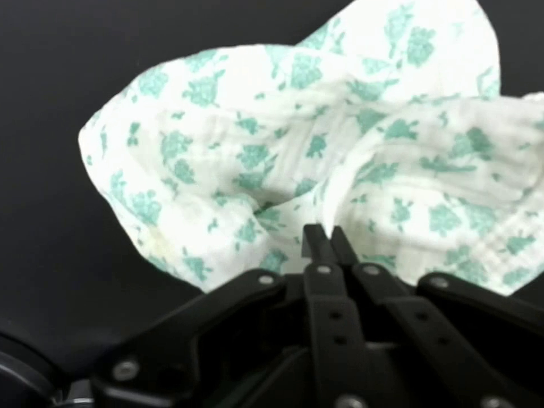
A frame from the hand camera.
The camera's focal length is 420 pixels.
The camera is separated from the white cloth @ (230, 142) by 17.4 cm.
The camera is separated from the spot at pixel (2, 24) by 17.0 cm.
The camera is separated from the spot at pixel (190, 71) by 16.1 cm.
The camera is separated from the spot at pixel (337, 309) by 10.0 cm.
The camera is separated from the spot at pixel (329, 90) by 16.6 cm.
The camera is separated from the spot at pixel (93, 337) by 26.5 cm.
